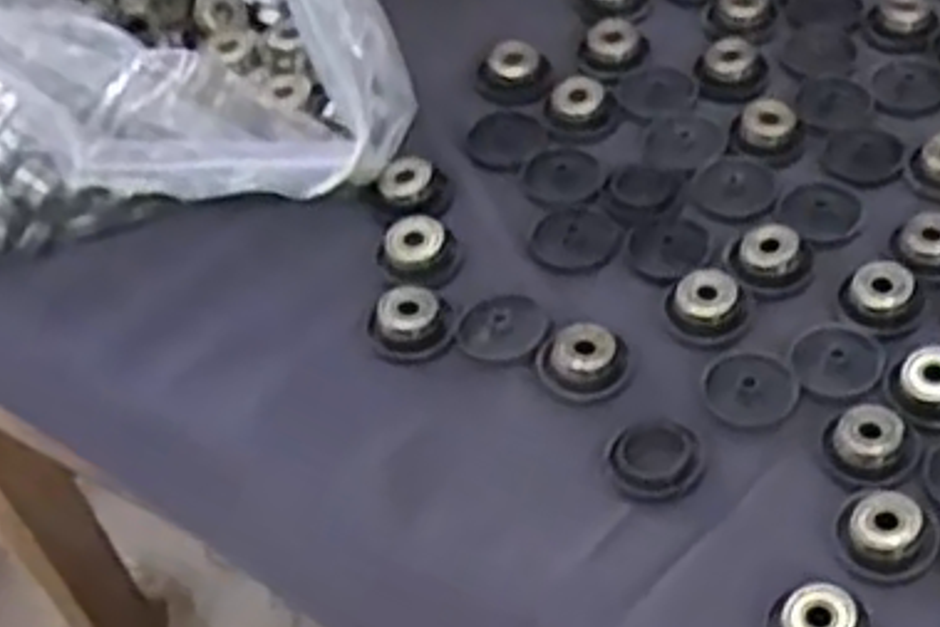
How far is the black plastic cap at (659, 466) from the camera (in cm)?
47.3
